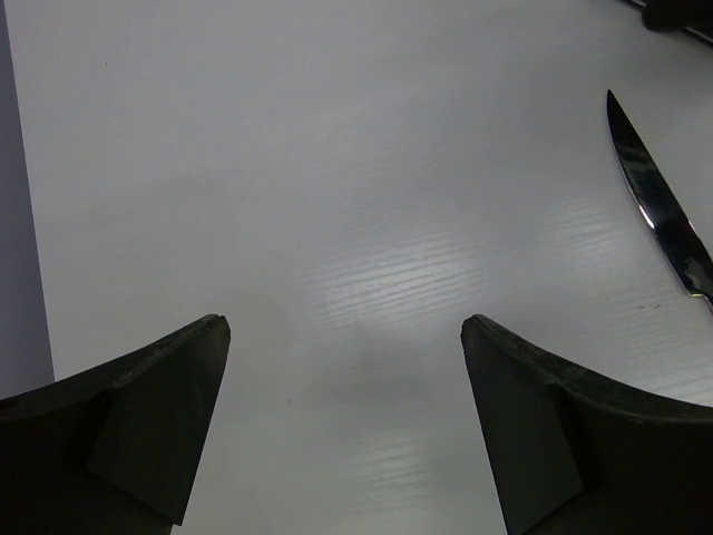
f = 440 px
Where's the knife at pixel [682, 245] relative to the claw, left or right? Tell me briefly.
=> For the knife at pixel [682, 245], it's right.
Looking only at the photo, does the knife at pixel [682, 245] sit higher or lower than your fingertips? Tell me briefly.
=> The knife at pixel [682, 245] is higher in the photo.
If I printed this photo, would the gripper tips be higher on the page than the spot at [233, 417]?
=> Yes.
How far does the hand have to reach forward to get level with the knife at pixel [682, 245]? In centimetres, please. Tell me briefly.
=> About 6.2 centimetres along the axis.
